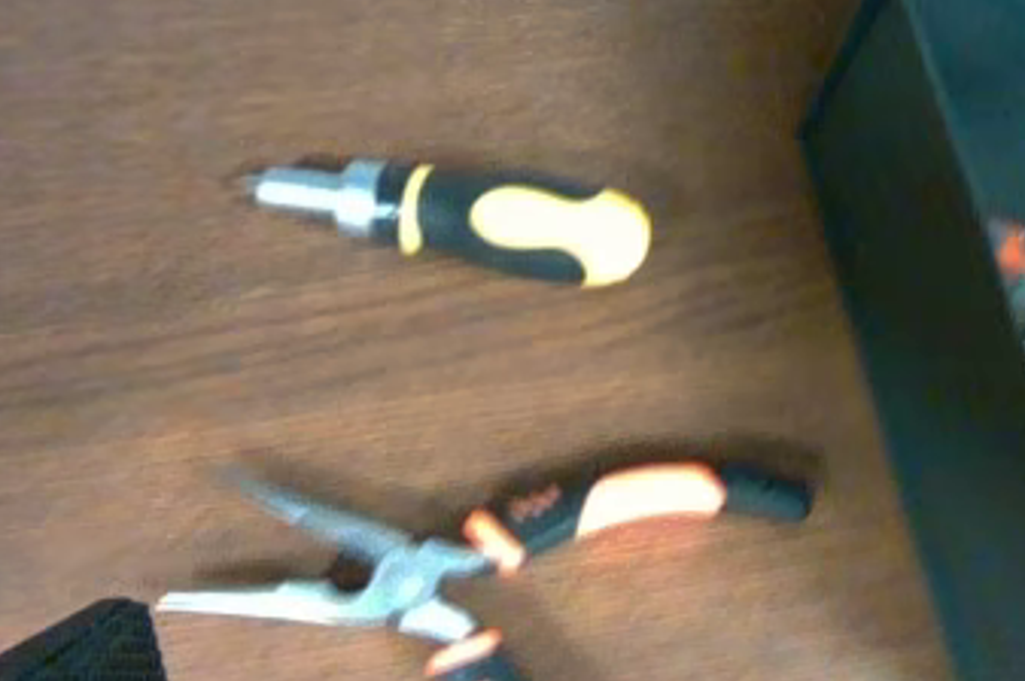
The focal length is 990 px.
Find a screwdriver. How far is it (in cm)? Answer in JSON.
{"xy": [539, 226], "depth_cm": 26.6}
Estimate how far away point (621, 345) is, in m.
0.288
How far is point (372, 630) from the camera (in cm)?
25.4
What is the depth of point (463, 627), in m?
0.244
